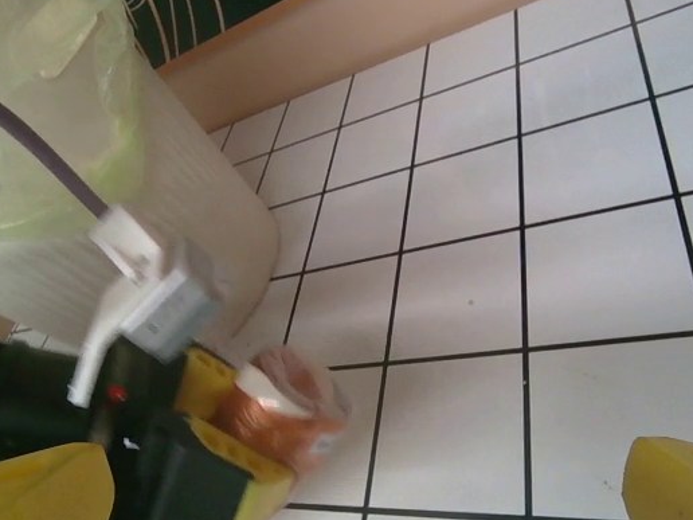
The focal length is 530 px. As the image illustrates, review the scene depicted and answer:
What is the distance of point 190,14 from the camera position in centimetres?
63.9

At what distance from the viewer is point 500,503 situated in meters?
0.286

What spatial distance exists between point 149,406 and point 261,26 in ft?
1.729

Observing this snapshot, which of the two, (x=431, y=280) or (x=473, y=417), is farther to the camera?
(x=431, y=280)

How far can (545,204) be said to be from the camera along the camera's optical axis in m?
0.390

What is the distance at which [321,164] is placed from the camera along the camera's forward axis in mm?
576

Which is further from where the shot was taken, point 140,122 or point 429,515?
point 140,122

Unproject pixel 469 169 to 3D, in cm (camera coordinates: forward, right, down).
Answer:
(45.2, 10.5, -7.7)

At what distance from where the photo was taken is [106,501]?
0.303 ft

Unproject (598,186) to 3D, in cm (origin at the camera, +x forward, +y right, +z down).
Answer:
(37.5, 17.9, -5.3)

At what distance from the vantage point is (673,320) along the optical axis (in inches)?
11.61

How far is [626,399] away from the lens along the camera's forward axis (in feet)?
0.930

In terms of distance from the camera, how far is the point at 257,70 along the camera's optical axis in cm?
68.5

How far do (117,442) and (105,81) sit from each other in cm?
22.5

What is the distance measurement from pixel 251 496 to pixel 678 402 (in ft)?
0.721

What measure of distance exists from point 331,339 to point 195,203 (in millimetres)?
153

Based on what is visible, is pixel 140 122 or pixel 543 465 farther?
pixel 140 122

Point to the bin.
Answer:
[126,199]
